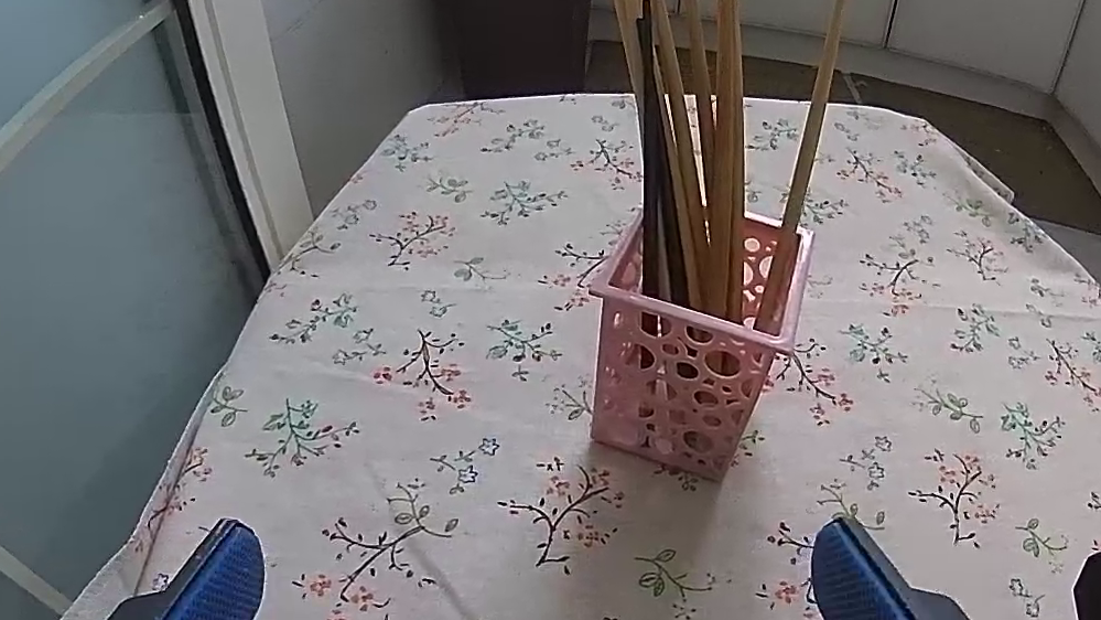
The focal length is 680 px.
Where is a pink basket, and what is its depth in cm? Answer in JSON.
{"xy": [679, 377], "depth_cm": 26.7}
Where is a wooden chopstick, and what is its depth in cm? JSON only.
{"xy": [795, 207], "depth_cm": 26.9}
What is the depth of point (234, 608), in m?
0.094
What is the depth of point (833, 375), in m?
0.351
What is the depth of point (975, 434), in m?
0.319
